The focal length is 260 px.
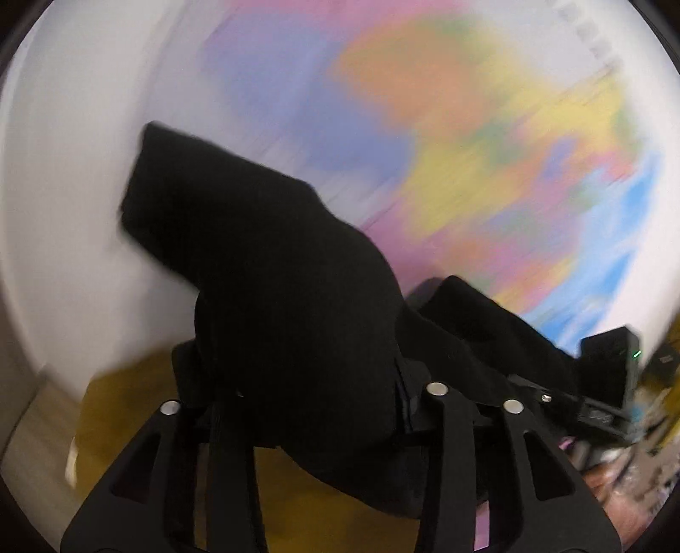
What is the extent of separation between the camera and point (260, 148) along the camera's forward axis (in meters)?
0.249

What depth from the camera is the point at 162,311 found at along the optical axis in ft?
1.154

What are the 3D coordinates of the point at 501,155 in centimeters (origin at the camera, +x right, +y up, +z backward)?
(17.5, 13.0, -22.9)

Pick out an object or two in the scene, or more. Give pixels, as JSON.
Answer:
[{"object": "large black garment", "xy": [254, 255]}]

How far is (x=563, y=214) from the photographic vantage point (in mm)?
258

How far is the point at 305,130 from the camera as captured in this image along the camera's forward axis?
0.781ft

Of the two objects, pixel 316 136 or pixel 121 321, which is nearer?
pixel 316 136

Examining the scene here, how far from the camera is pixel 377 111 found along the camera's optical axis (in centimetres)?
22.5

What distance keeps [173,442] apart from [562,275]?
0.474 m

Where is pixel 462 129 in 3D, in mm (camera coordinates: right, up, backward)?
(124, 148, -221)

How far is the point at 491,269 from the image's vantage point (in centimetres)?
30.7

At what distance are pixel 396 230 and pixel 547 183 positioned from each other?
0.692 ft

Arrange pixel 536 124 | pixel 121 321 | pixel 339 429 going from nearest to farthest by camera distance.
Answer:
pixel 339 429, pixel 536 124, pixel 121 321

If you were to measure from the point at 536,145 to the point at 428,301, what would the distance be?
24.5 centimetres

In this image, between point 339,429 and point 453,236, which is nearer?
point 339,429

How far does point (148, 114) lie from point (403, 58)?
0.992ft

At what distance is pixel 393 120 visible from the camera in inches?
8.98

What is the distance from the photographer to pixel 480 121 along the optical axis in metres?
0.211
